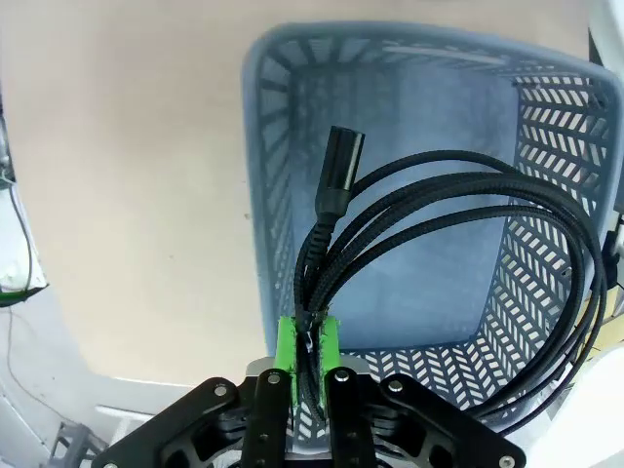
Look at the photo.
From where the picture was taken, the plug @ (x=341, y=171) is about 11.7 centimeters away.
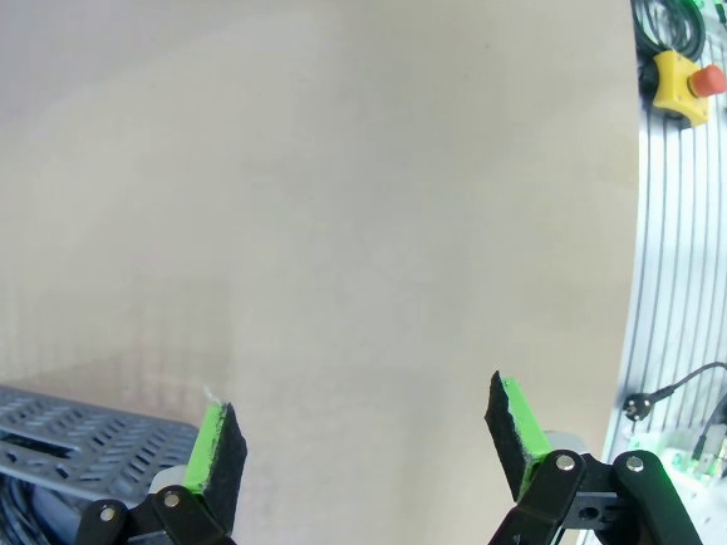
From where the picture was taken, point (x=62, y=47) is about 26.0 centimeters away.
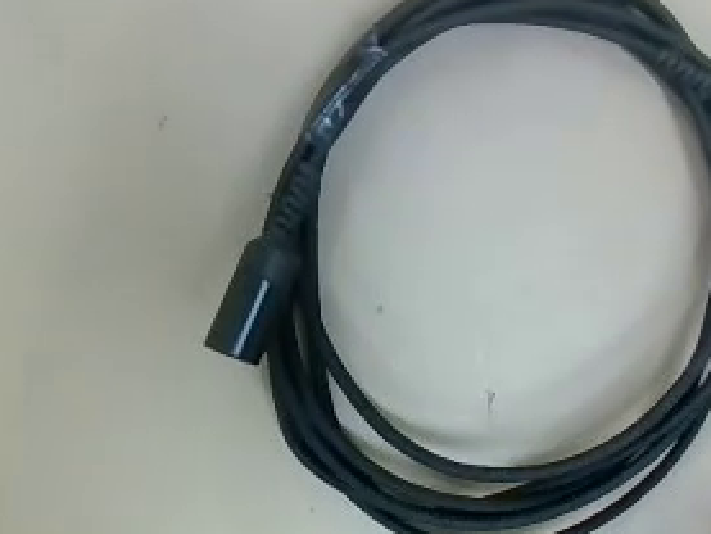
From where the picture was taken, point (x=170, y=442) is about 27.0 centimeters away.
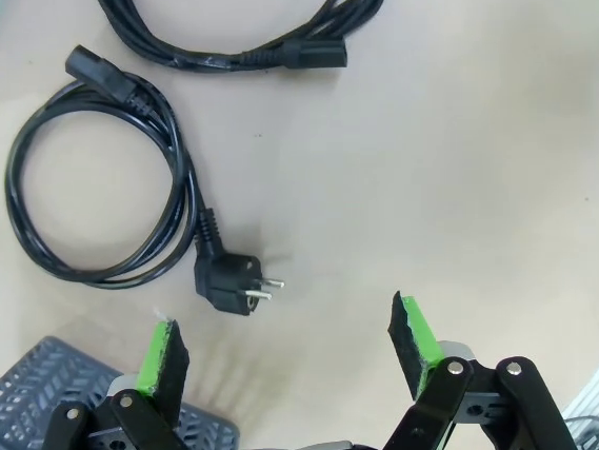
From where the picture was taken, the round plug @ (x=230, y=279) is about 22.1 centimeters away.
